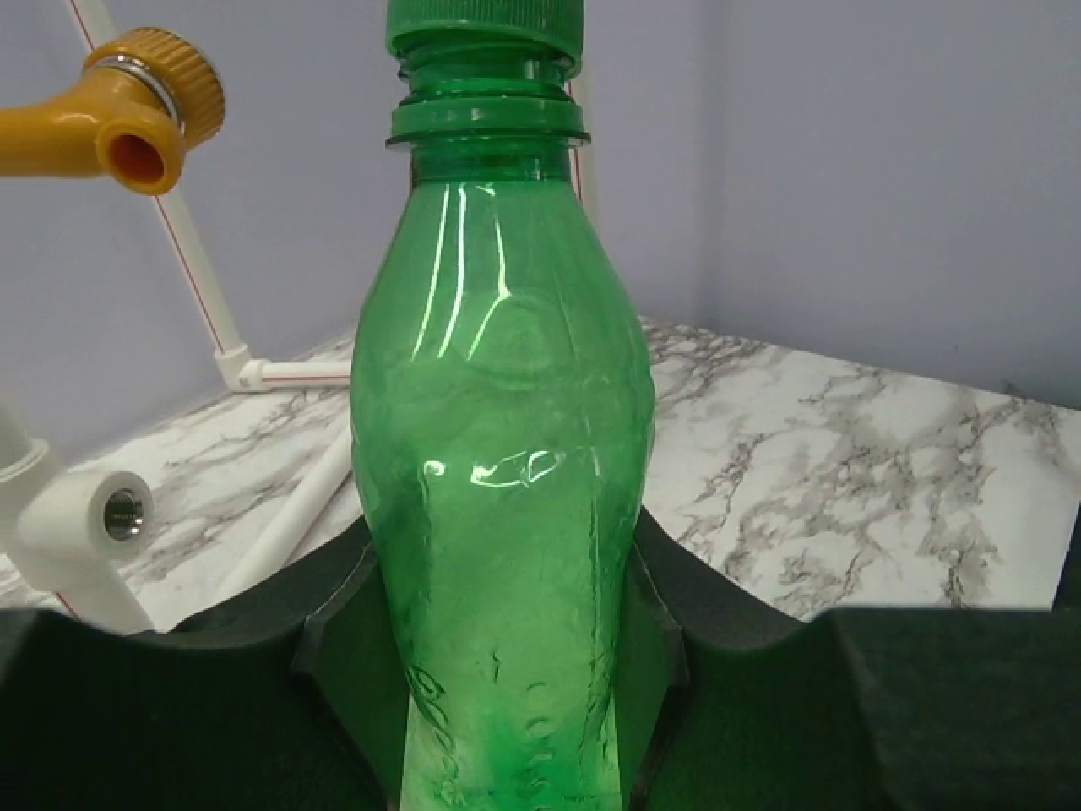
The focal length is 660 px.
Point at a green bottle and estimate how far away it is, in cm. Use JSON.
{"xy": [504, 387], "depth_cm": 9.2}
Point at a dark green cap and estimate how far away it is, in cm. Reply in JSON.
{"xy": [553, 24], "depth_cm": 9.1}
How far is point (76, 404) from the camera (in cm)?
61.4
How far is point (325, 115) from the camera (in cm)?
72.1
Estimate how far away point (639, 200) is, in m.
0.738
